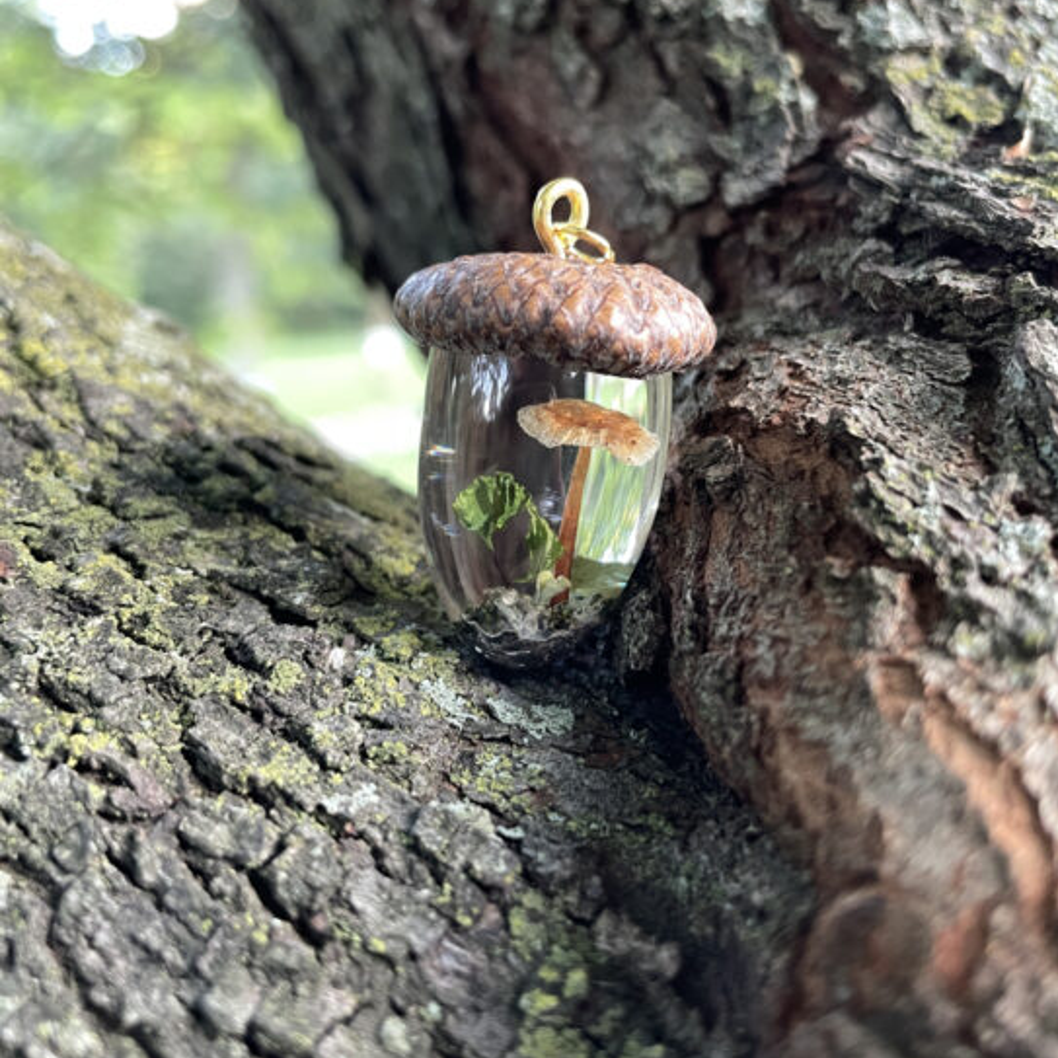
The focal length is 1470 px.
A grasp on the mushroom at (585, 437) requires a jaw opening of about 0.9 cm.
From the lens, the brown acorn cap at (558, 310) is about 9.3 cm away.
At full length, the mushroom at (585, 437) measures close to 1.4 cm.
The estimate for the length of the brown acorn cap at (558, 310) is 2.0 cm.
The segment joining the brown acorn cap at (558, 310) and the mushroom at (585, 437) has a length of 1.1 cm.
